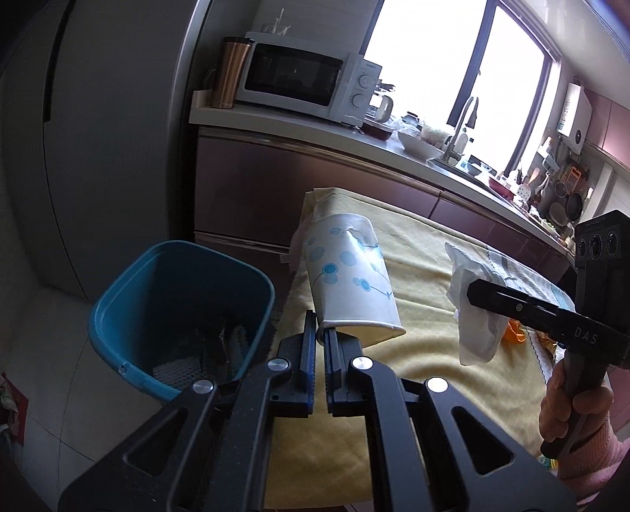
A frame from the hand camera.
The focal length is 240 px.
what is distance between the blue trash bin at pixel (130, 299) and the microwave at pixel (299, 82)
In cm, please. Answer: I'd say 70.3 cm.
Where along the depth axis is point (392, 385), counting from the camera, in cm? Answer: Approximately 6.7 cm.
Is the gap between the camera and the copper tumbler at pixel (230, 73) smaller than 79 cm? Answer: Yes.
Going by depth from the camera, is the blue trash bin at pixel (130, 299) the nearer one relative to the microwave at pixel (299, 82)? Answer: Yes.
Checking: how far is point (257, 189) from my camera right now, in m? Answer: That's 0.616 m.
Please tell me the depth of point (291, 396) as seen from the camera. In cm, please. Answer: The camera is 6.9 cm from point (291, 396).
